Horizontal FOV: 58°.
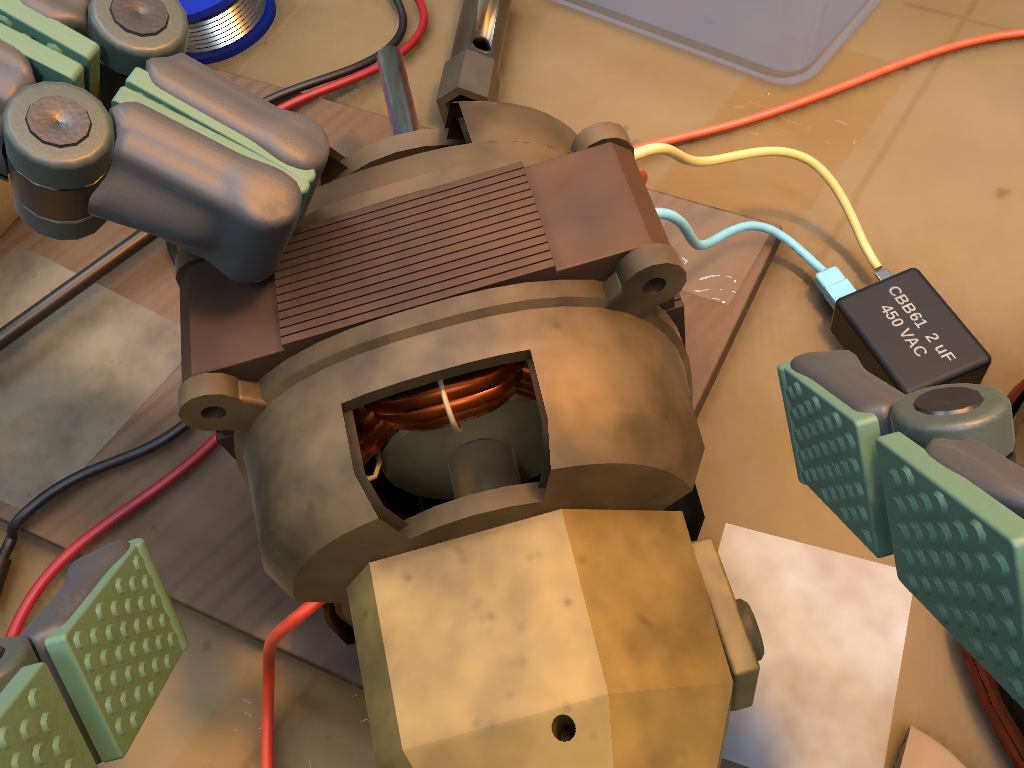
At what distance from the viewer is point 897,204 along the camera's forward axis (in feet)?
0.96

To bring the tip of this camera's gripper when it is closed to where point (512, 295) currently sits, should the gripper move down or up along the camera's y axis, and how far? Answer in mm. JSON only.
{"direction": "up", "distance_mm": 42}

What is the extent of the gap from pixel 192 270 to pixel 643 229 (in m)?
0.09

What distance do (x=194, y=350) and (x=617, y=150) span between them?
0.09 m

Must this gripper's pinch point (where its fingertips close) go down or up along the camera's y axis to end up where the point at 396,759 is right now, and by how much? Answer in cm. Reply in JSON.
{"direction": "down", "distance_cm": 3.6}

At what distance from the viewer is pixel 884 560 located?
0.23 m

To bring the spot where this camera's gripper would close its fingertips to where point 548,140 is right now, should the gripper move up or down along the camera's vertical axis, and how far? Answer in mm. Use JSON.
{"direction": "up", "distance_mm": 78}

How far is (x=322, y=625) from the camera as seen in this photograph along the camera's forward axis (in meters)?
0.24

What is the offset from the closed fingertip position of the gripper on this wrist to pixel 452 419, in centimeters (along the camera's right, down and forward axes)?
(-0.4, -1.9, 0.1)

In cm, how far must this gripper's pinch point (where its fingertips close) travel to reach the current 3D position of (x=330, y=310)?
4.7

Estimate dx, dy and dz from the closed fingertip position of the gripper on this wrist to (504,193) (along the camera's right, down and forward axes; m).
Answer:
(0.005, -0.062, 0.009)

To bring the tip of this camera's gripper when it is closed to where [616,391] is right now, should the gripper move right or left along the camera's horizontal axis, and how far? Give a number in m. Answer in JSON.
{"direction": "right", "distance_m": 0.025}

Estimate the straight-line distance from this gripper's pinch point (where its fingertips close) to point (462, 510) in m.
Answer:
0.007

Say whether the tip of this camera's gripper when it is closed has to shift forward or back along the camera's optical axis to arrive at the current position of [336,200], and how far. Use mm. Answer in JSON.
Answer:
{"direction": "forward", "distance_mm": 20}

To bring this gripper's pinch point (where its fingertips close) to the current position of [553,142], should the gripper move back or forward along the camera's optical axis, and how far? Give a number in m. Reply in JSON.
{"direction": "forward", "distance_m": 0.031}

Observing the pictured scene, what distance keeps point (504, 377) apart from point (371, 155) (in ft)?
0.24

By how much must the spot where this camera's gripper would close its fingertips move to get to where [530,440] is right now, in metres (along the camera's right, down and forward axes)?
(0.011, -0.013, 0.038)

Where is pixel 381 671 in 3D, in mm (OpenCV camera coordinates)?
(-22, 49, 158)

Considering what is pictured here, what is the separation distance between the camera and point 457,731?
0.489 feet

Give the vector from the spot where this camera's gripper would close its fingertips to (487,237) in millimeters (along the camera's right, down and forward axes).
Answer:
(2, -53, 4)
